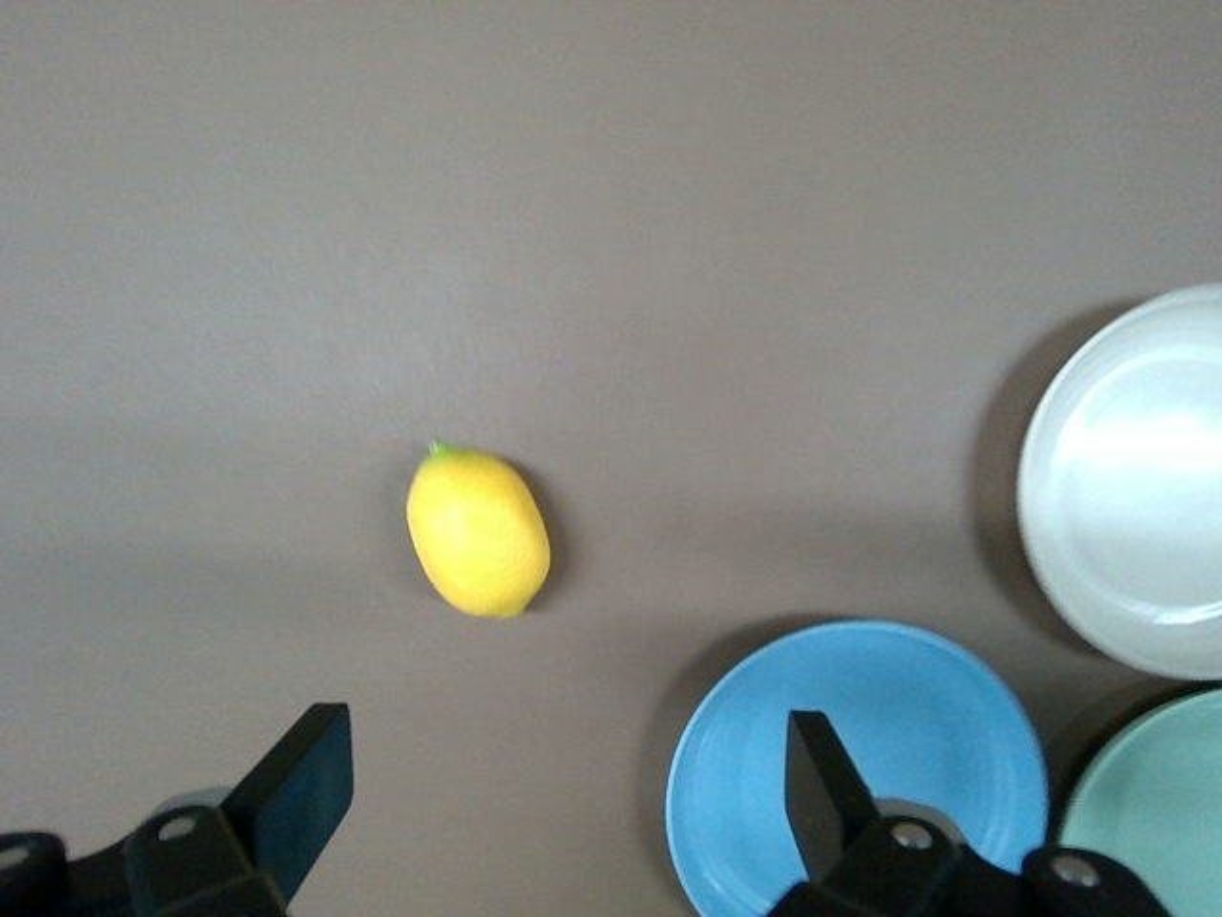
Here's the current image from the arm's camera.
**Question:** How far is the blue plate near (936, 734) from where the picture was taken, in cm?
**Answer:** 40.0 cm

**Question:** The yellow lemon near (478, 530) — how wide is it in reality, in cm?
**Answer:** 6.4 cm

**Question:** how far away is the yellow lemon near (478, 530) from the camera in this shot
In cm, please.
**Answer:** 34.0 cm

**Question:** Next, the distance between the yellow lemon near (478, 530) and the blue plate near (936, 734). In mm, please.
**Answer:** 271 mm

